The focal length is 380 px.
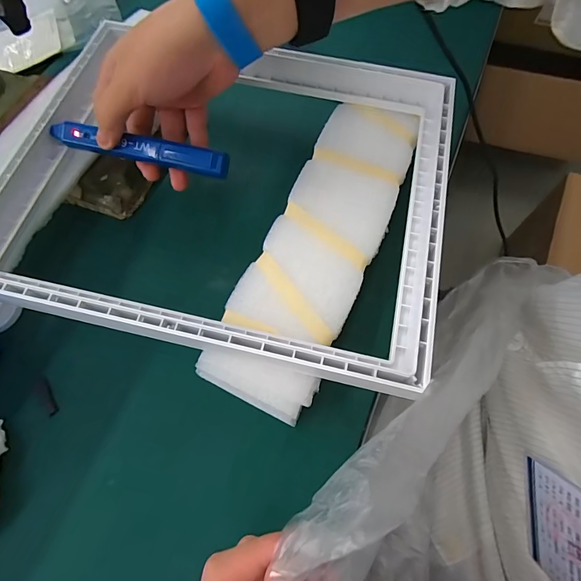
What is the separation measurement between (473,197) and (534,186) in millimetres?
177

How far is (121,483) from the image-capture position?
27.0 centimetres

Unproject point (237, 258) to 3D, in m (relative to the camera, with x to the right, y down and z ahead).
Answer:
(-0.051, -0.031, 0.367)

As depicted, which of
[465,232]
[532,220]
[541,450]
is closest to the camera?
[541,450]

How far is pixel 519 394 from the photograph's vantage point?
34.6cm

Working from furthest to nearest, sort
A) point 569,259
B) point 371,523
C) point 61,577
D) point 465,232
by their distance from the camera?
point 465,232 → point 569,259 → point 61,577 → point 371,523

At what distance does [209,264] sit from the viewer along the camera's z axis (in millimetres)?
364

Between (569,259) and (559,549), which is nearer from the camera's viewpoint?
(559,549)

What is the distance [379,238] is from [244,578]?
0.767 feet

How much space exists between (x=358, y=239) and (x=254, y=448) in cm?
18.0

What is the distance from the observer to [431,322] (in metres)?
0.24

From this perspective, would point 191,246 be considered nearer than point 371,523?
No

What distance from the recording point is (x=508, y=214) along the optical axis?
1.26 metres

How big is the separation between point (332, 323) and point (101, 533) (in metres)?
0.21

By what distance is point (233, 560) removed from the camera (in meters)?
0.18

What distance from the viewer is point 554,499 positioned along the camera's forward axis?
0.27 m

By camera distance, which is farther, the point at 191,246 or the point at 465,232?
the point at 465,232

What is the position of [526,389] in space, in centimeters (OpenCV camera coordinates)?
(20.9, 8.8, 33.8)

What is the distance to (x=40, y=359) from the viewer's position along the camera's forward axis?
29.1 centimetres

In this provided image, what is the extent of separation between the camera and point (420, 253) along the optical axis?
0.920 feet

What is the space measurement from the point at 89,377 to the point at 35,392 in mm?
37

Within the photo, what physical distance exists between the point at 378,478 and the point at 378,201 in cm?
21.3

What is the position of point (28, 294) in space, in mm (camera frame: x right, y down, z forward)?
(-169, 3, 246)
